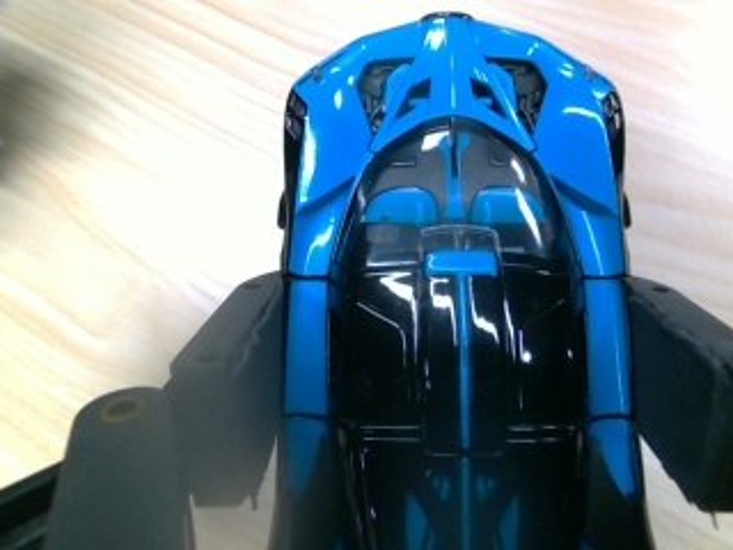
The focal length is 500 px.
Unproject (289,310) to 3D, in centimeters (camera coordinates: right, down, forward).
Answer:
(-1.2, 0.6, 8.1)

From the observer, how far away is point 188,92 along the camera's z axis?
0.21m

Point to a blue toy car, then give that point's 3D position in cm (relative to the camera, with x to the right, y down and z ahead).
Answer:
(452,285), at (1.4, 0.2, 7.7)

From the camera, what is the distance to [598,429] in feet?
0.24

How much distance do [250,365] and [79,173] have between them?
17.2 cm

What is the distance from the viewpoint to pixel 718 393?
0.06 metres

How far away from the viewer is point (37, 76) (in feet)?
0.74

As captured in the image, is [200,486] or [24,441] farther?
[24,441]

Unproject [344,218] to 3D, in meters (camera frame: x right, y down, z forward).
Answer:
(-0.003, -0.009, 0.084)

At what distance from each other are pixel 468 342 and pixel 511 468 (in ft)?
0.07

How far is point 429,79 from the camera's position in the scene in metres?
0.09

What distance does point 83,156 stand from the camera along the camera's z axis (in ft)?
0.67

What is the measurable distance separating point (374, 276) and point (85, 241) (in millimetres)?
150

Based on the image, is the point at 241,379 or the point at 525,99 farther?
the point at 525,99

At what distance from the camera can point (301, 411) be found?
0.254 ft

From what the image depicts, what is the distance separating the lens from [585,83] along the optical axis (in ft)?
0.28

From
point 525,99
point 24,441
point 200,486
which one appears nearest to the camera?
point 200,486
